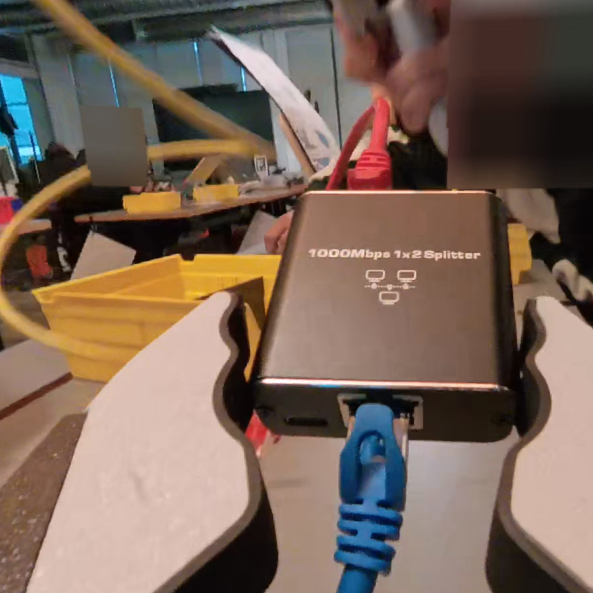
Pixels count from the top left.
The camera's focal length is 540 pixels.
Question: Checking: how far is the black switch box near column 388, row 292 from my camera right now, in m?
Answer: 0.118 m.

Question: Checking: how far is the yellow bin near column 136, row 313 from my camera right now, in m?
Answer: 0.550 m.

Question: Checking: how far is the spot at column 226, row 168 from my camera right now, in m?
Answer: 4.596 m.

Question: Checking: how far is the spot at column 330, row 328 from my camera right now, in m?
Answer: 0.115 m.

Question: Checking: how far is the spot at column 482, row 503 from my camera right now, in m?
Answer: 0.319 m.

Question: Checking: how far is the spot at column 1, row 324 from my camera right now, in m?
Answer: 3.630 m.

